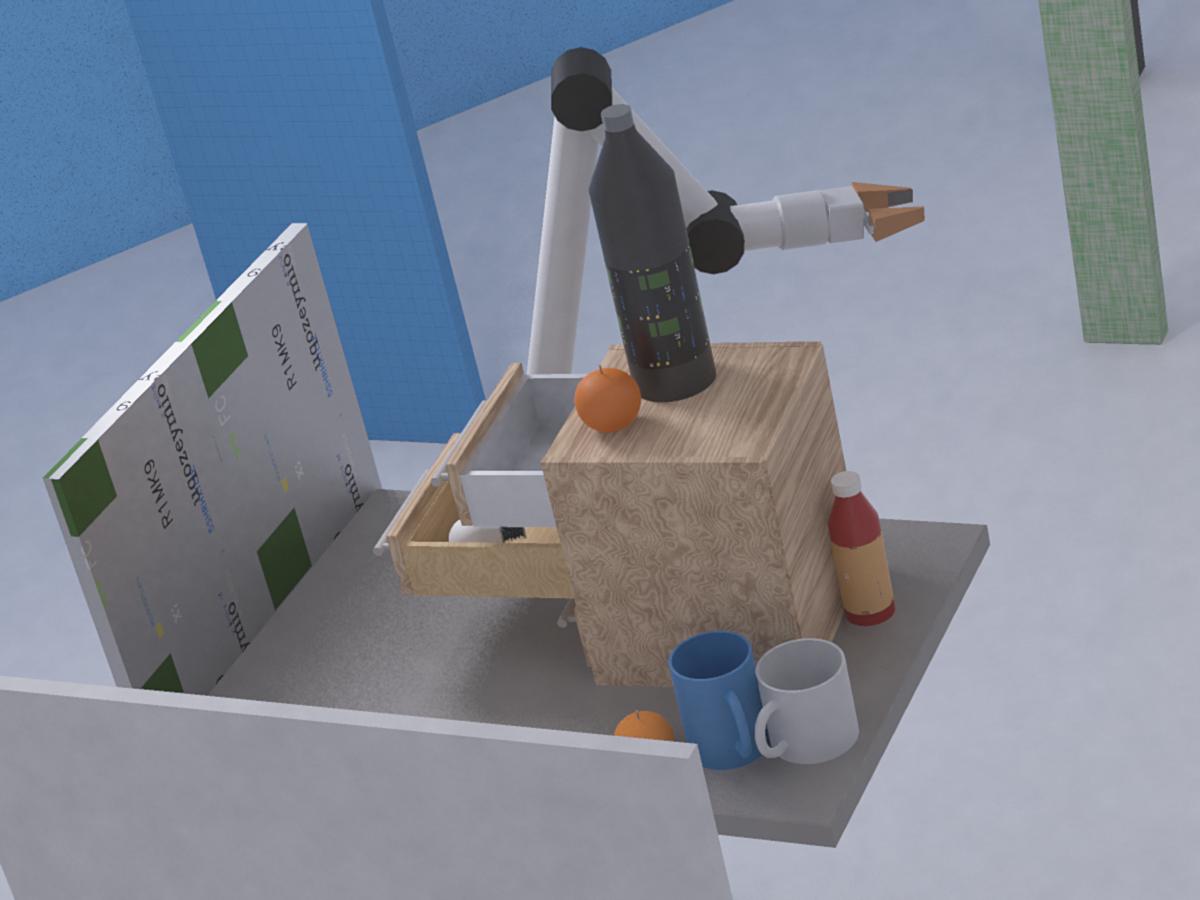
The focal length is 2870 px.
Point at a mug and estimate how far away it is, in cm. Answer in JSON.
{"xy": [718, 697], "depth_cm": 282.0}
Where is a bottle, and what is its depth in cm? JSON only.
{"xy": [649, 264], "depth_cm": 286.7}
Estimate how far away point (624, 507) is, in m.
2.894
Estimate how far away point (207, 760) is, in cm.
266.7
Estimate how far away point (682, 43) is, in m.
6.298
